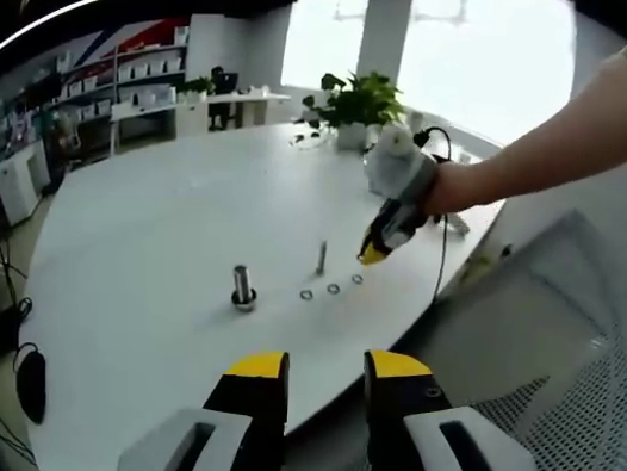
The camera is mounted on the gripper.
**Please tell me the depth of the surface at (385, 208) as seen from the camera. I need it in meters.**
0.351 meters or so.

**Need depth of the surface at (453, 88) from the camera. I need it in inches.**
I'd estimate 77.3 inches.

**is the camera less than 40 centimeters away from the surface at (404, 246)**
no

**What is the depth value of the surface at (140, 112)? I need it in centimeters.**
I'd estimate 206.7 centimeters.

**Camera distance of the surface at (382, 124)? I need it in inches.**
It's 37.6 inches away.

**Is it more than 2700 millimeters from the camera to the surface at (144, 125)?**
yes

